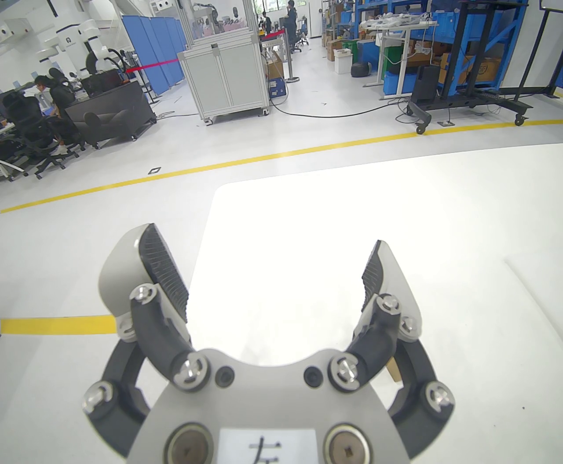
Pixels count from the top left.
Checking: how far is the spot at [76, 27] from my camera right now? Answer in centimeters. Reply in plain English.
Relative to the camera, the spot at [76, 27] sits at a depth of 223.4 cm.
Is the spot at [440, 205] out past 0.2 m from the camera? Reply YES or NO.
YES
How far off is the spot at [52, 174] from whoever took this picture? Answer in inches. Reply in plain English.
The range from the camera to the spot at [52, 174] is 104.7 in.
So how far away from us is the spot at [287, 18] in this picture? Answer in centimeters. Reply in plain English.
The spot at [287, 18] lies at roughly 533.2 cm from the camera.
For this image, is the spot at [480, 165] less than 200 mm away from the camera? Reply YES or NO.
NO
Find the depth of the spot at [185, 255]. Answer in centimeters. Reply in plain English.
Seen from the camera, the spot at [185, 255] lies at a depth of 126.0 cm.
